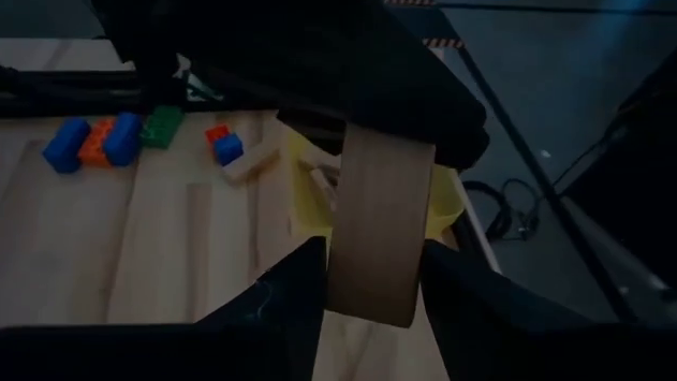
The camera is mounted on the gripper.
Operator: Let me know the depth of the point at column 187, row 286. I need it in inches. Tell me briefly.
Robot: Approximately 14 inches.
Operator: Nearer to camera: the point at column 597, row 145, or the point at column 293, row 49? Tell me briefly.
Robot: The point at column 293, row 49.
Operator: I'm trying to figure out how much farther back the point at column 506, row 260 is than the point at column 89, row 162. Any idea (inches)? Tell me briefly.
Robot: 38 inches more distance.
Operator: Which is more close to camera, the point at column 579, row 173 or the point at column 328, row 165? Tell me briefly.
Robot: That would be the point at column 328, row 165.
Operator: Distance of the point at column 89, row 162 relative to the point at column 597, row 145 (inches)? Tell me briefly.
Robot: Approximately 90 inches.
